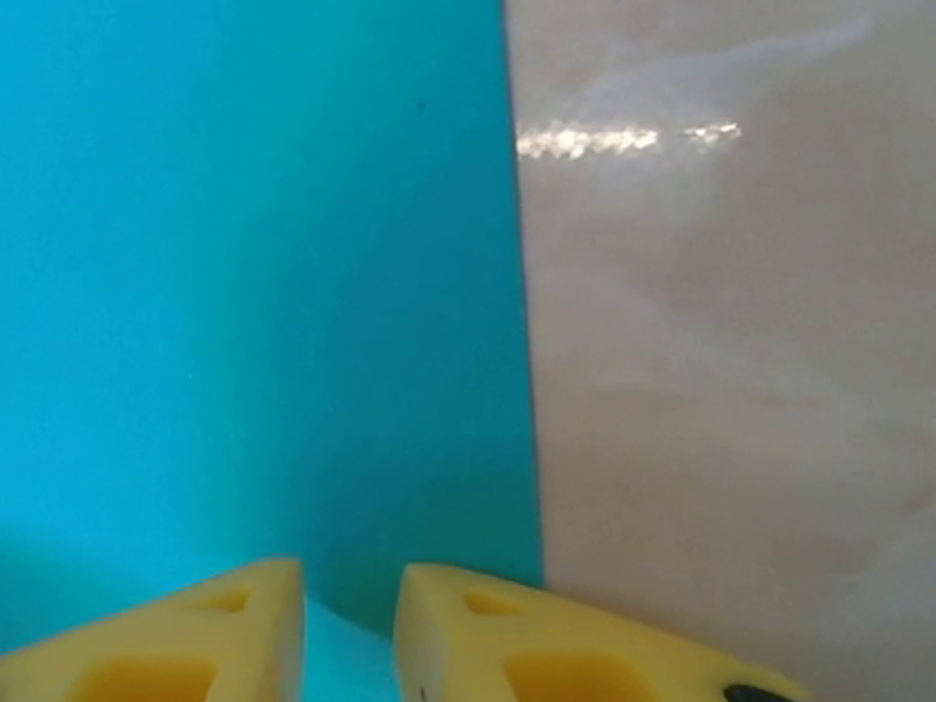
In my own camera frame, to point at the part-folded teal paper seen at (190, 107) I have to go up.
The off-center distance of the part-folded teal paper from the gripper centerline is 19 millimeters left.
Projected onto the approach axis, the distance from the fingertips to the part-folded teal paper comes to 22 millimeters.
